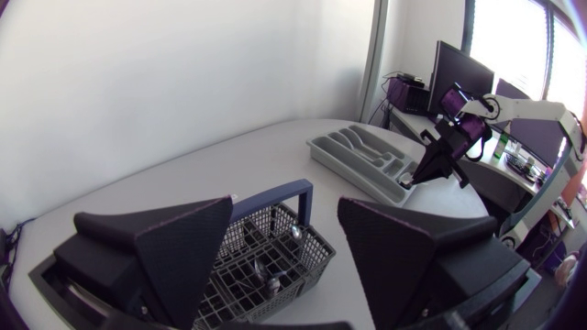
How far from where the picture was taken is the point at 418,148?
2.673ft

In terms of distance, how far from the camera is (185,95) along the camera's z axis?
586 millimetres

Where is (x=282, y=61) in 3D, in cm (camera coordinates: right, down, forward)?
(-0.8, -35.9, 79.9)

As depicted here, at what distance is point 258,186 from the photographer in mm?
551

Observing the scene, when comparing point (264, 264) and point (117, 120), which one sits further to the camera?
point (117, 120)

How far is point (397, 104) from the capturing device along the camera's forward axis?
126.9 cm

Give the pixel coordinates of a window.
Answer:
(514, 38)

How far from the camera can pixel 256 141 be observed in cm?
75.4

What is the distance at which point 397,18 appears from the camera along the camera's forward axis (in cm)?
145.4

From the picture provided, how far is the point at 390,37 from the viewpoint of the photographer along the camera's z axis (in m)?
1.480

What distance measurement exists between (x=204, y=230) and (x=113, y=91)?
0.584 meters

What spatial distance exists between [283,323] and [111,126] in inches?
25.03

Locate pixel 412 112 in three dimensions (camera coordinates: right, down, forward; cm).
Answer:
(87.7, -25.6, 122.4)

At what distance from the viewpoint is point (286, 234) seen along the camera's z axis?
0.938ft

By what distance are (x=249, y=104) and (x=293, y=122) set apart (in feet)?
0.755

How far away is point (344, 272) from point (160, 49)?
2.334 ft

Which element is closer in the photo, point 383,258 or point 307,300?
point 383,258

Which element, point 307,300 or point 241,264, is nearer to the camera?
point 241,264
